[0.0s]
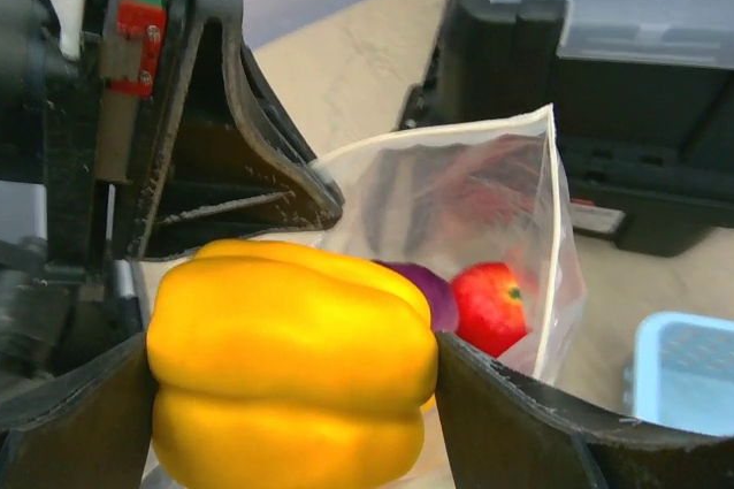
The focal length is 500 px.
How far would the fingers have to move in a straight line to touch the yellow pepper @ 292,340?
around 38 mm
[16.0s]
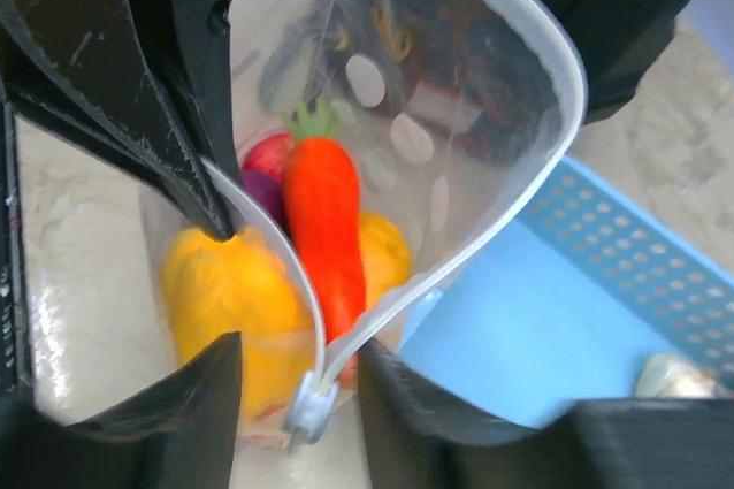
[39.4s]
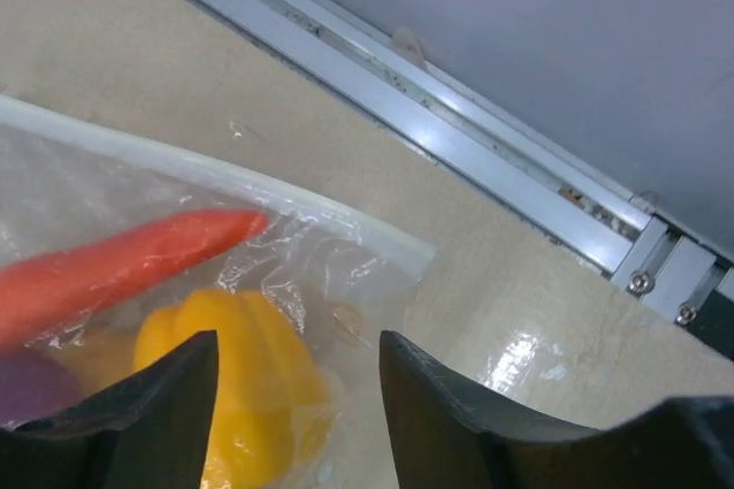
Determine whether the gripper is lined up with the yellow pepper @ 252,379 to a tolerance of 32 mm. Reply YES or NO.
NO
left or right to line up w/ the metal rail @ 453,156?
right
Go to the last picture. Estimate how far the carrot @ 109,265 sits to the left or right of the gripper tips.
87 mm left
